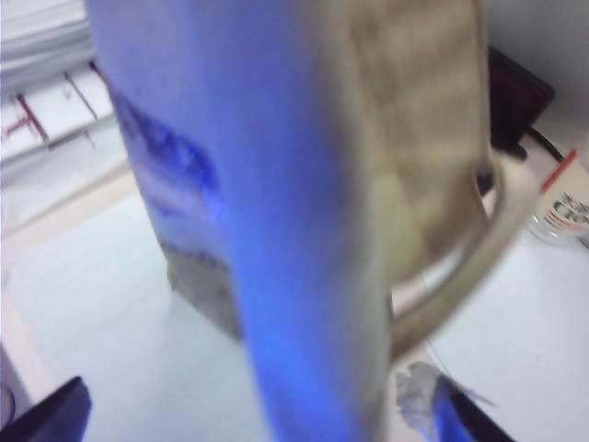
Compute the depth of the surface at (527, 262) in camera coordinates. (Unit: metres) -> 0.444 metres.
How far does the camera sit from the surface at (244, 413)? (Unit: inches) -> 14.1 inches.
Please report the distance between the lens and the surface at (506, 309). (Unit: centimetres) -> 41.7 centimetres.
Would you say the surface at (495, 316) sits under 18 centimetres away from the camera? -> Nope.
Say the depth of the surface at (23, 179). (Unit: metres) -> 0.454 metres.
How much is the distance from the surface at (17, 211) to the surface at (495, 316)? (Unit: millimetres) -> 501 millimetres.
